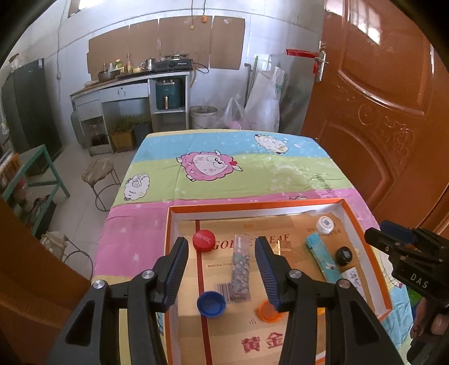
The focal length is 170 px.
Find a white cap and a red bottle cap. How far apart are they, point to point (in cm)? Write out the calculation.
White cap: pixel (325, 225), depth ≈ 24.0 cm
Red bottle cap: pixel (203, 238), depth ≈ 21.6 cm
Gap across the image ≈ 18.9 cm
Depth gap = 24.0 − 21.6 = 2.4 cm
Straight-line distance = √(gap across the image² + depth gap²) = √(18.9² + 2.4²) = 19.1 cm
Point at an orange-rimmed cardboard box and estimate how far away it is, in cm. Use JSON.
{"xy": [236, 337], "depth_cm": 14.1}
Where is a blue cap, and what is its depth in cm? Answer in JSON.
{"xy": [211, 303], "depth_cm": 15.8}
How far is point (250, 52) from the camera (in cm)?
137.0
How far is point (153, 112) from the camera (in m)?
1.339
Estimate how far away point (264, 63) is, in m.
1.451
